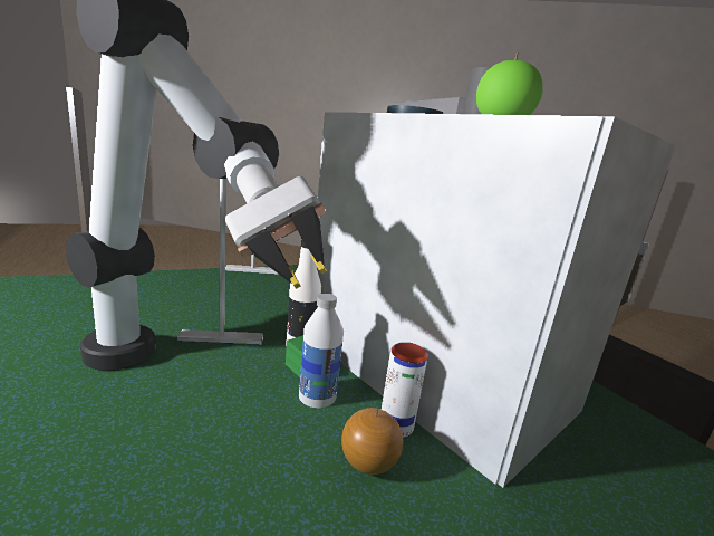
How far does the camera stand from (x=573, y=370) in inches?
21.39

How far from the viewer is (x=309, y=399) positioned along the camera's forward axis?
0.59m

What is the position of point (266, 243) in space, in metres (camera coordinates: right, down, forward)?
(-0.109, -0.029, 0.450)

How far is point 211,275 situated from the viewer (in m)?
1.09

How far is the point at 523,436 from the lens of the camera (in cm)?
47.9

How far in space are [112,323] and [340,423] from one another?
0.41 metres

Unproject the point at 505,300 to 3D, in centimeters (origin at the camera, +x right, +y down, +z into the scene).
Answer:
(18.0, 4.0, 45.3)

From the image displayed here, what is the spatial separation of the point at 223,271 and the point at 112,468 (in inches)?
13.87

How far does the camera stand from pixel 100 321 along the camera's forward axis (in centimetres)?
61.6

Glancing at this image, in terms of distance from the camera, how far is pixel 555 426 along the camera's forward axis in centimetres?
57.1

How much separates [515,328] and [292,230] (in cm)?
29.8

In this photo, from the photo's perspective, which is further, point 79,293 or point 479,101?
point 79,293

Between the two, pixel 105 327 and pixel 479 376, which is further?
pixel 105 327

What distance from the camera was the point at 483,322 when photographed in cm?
48.0

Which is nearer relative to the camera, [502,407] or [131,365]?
[502,407]

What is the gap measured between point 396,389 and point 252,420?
0.714 feet

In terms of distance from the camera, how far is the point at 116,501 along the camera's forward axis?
41.1 centimetres
